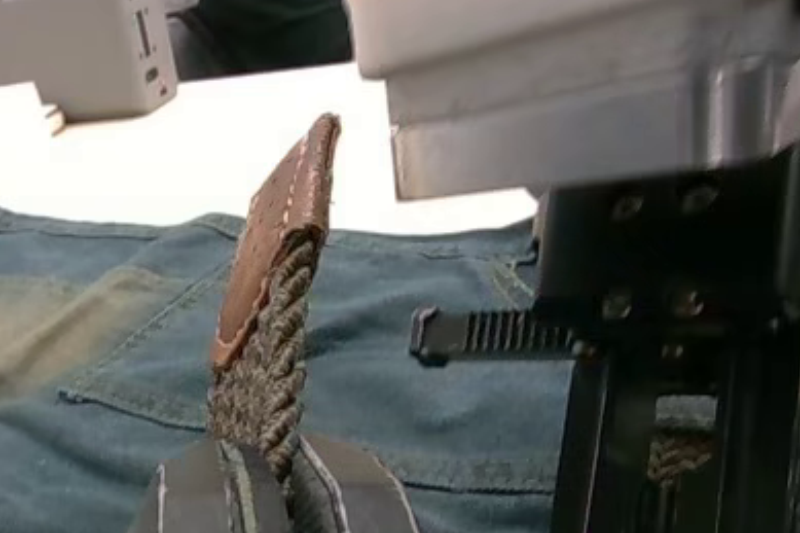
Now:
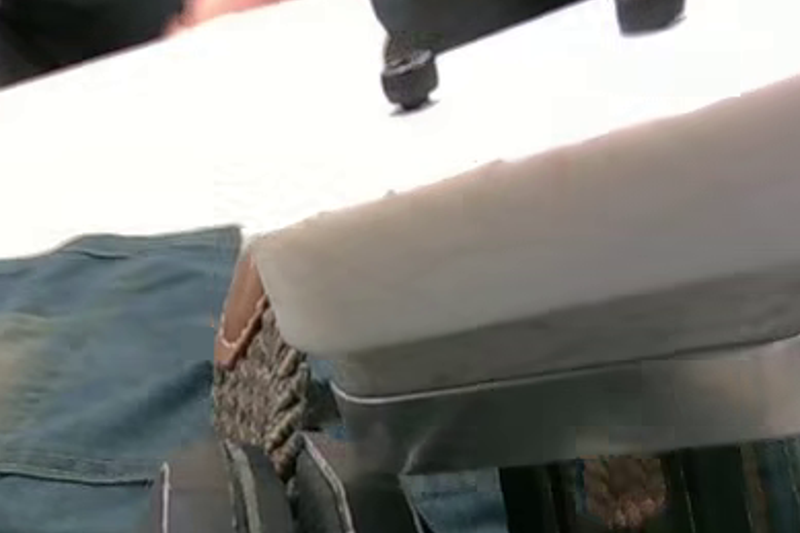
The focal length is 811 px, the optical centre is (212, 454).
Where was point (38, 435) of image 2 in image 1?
[127, 373]
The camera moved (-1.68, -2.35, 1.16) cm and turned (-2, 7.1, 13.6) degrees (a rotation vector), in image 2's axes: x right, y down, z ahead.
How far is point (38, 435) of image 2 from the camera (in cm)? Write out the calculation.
Same point in image 1: (127, 373)
Lens distortion: small
Corrected for the turn = (127, 373) rotated by (2, -7.1, -13.6) degrees = (3, 377)
Parallax in y = 377 - 435 = -58 px
Pixels from centre = 377 - 454 = -77 px
Depth = (focal length · move down - pixels from centre · move ahead) / parallax = (811 · (-2.35) - (-77) · 1.16) / (-58) = (-1905.85 - (-89.32)) / (-58) = -1816.53 / (-58) = 31.3 cm
